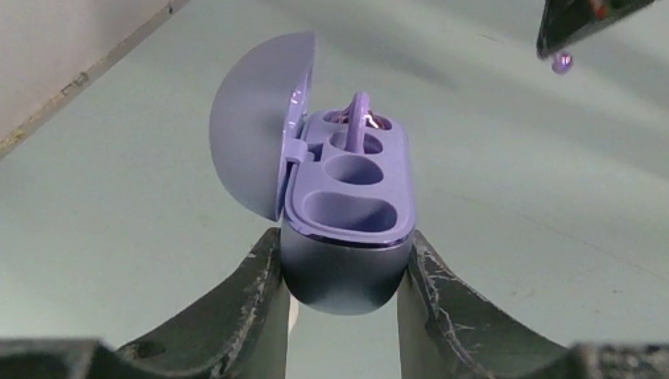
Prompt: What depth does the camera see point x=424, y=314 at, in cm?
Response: 9.2

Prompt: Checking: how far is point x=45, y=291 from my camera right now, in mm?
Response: 458

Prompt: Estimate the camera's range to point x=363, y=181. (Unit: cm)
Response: 13.1

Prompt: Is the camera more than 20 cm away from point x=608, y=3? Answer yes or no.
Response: Yes.

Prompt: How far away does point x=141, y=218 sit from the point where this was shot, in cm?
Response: 49.1

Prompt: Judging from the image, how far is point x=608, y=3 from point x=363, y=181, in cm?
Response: 30.8

